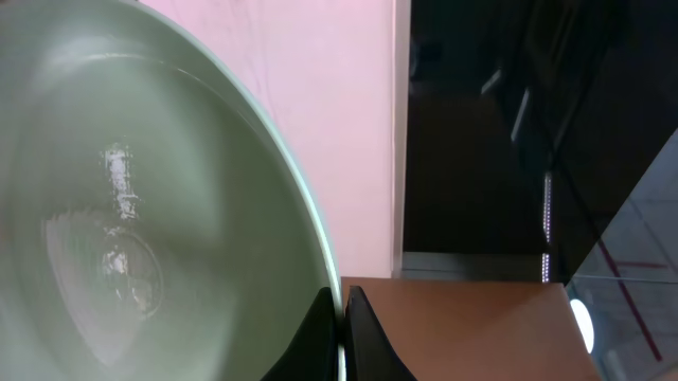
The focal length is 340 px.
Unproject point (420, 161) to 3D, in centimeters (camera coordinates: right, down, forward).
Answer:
(16.2, -5.3, 66.1)

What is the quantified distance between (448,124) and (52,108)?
0.568 meters

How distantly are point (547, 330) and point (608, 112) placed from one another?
0.448 meters

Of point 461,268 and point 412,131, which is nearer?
point 412,131

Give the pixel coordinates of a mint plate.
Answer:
[159,212]

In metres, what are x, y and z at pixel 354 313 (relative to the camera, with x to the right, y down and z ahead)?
(0.004, 0.027, 0.075)

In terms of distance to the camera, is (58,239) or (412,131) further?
(412,131)

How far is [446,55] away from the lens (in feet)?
1.711

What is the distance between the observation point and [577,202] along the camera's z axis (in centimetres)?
69.6

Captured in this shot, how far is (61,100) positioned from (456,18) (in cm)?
50.1

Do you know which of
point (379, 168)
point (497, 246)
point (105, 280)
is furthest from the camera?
point (497, 246)

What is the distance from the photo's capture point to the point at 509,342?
0.696 meters

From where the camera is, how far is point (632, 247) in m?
1.699

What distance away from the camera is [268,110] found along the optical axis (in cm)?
56.9

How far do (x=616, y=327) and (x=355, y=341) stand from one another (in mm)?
2352

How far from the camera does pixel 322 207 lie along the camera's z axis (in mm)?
724

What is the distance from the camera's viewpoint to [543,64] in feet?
1.703

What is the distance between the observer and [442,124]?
60.2 centimetres
